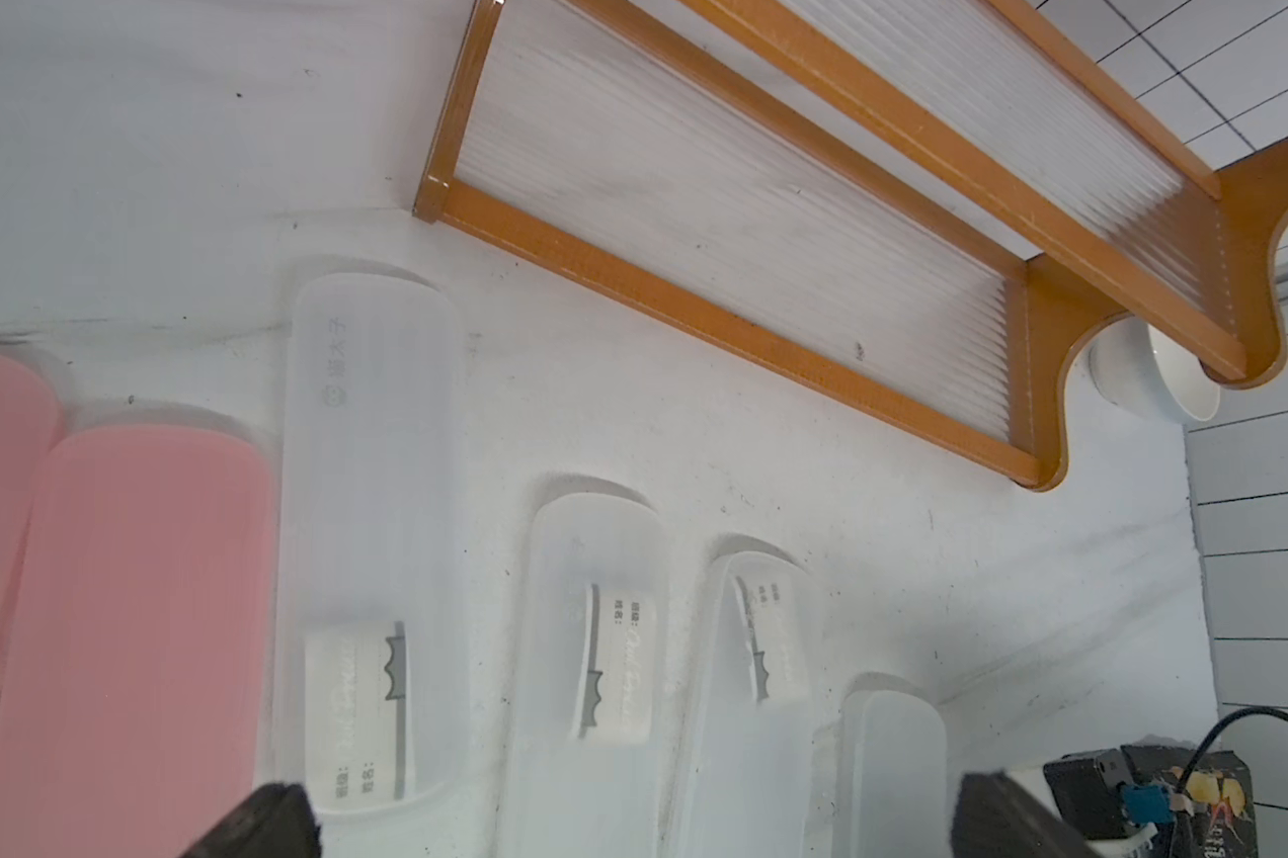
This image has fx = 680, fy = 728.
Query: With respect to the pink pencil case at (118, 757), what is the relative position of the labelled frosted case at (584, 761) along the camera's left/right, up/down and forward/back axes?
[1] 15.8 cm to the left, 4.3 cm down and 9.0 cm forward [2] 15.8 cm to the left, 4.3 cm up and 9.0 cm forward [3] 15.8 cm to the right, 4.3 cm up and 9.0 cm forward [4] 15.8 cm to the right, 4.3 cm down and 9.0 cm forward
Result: [4]
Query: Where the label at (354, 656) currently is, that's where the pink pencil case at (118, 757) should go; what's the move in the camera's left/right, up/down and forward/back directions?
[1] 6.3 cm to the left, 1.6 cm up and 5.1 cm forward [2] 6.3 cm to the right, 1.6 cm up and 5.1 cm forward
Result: [2]
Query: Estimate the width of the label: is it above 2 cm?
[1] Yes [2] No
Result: [1]
